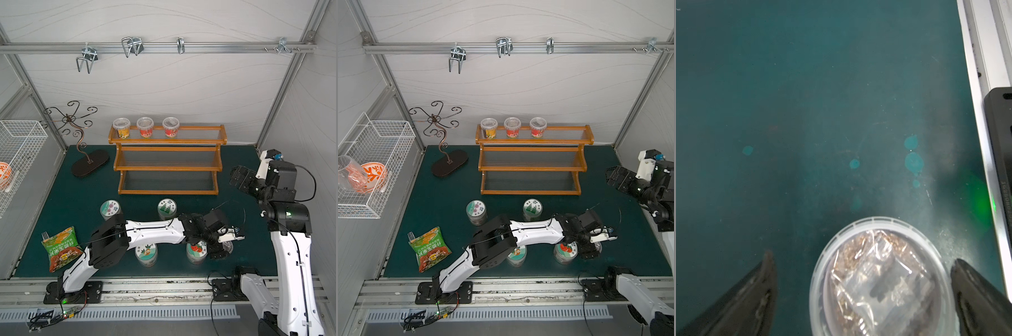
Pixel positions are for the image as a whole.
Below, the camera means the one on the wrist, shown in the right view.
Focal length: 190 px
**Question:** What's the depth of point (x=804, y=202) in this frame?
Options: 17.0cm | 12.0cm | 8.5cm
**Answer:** 17.0cm

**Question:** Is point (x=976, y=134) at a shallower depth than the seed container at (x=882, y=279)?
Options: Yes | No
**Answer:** No

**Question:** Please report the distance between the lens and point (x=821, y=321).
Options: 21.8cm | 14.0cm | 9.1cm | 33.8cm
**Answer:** 9.1cm

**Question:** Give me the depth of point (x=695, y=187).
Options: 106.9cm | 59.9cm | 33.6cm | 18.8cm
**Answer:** 18.8cm

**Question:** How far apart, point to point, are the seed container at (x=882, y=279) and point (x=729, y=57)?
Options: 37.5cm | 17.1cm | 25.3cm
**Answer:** 25.3cm

